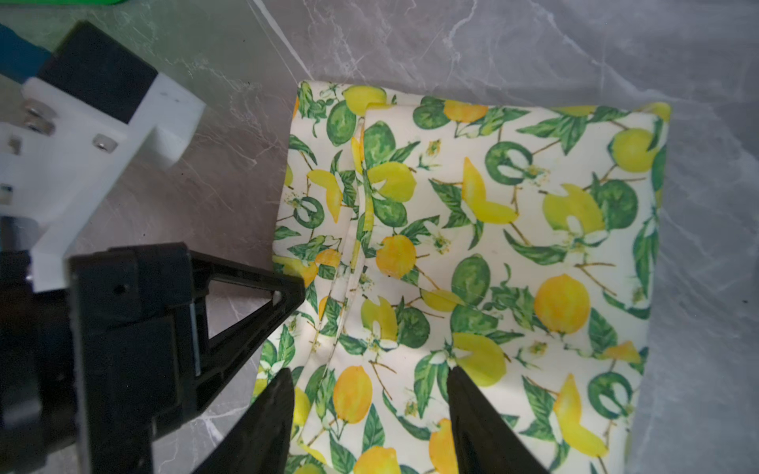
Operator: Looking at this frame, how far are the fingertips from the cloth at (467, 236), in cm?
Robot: approx. 8.3 centimetres
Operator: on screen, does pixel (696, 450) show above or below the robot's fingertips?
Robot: below
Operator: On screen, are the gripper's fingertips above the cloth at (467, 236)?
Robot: no
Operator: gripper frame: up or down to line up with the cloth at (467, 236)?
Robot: up
